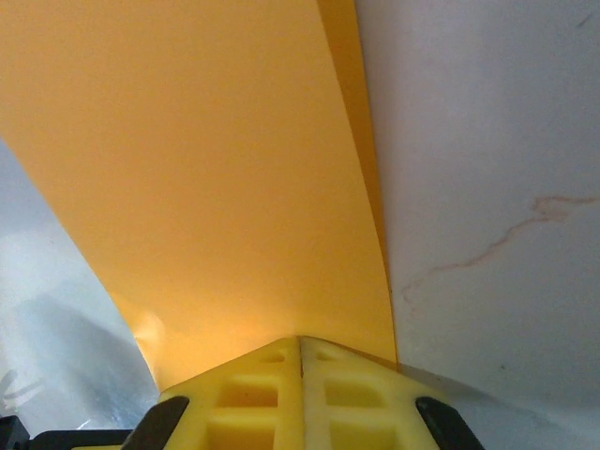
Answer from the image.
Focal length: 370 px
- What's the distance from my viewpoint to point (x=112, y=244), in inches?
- 5 in
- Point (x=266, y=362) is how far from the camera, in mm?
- 77 mm
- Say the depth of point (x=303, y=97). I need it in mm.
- 64 mm
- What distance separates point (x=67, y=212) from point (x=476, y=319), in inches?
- 5 in
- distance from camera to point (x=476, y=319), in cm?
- 7 cm
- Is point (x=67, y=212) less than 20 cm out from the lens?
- yes
